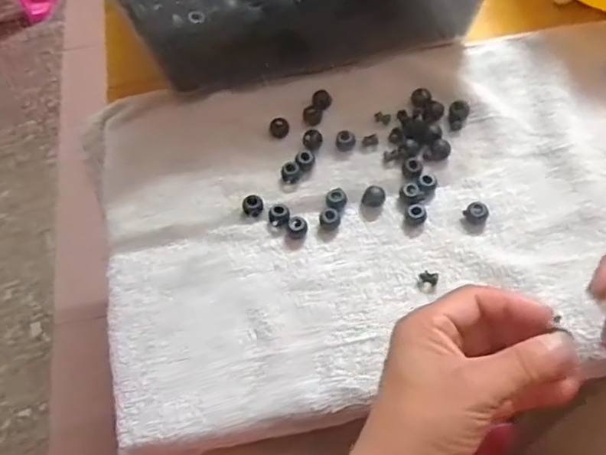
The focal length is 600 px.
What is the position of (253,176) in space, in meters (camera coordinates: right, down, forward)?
(-0.038, -0.039, 0.462)

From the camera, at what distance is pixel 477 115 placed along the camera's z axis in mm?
470

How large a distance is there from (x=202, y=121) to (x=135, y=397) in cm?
21.8

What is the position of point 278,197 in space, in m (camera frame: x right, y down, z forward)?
(-0.019, -0.023, 0.451)

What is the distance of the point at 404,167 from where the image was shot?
0.451 m

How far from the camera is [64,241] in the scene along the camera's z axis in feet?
3.364

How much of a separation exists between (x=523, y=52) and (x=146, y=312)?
0.361m

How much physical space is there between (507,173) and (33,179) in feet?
3.078

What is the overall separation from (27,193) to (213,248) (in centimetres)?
80.4

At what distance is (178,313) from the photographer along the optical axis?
418 millimetres

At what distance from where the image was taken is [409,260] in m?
0.423

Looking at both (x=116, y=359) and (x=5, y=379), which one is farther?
(x=5, y=379)

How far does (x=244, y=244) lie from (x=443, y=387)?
0.624ft

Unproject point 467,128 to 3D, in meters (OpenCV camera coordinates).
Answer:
(0.127, -0.077, 0.468)

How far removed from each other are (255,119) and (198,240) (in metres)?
0.112

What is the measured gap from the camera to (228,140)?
1.569 ft

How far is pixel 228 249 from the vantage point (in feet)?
1.431

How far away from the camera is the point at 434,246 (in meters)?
0.426

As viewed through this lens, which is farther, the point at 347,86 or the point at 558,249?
the point at 347,86

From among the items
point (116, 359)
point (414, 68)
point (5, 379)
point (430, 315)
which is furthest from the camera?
point (5, 379)

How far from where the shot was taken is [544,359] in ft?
1.012

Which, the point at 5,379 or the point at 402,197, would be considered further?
the point at 5,379

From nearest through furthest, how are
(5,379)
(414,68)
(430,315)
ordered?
1. (430,315)
2. (414,68)
3. (5,379)
